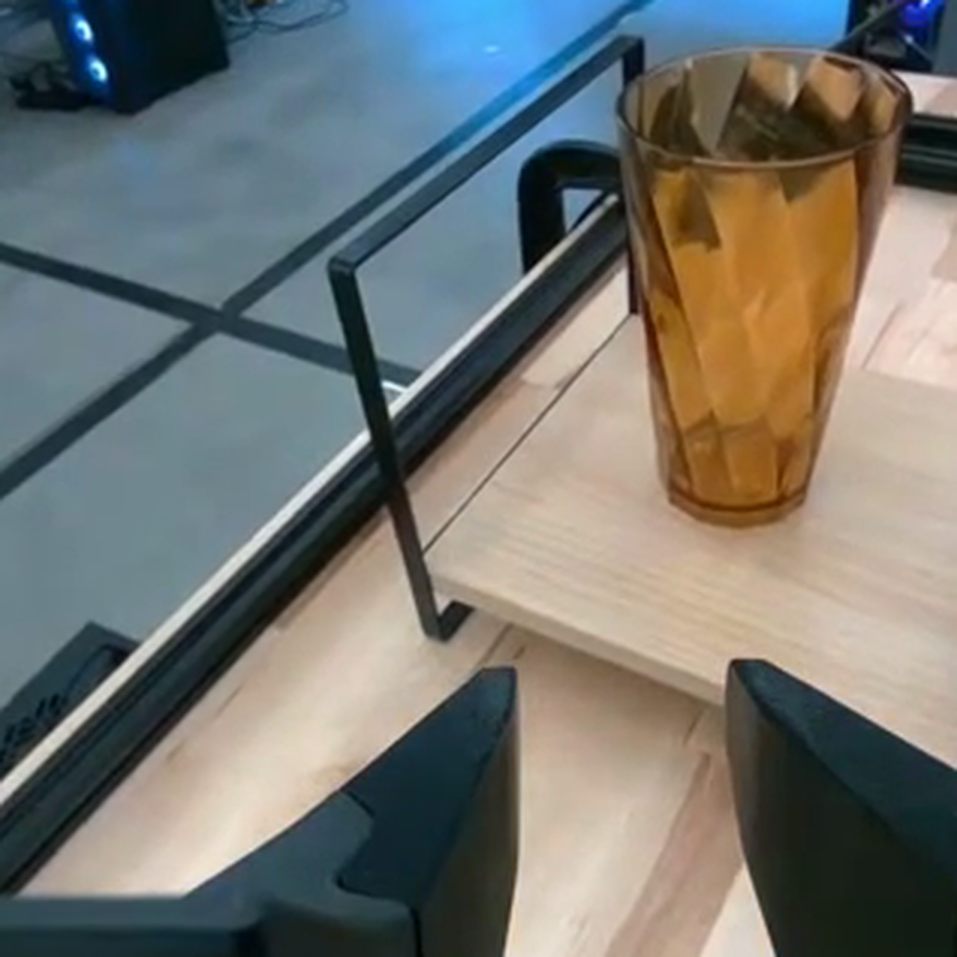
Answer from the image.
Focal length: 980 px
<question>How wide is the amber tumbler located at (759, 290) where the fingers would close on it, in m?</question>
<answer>0.076 m</answer>
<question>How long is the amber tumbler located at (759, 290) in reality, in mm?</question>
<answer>166 mm</answer>
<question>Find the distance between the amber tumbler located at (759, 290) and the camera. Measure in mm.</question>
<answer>301 mm</answer>
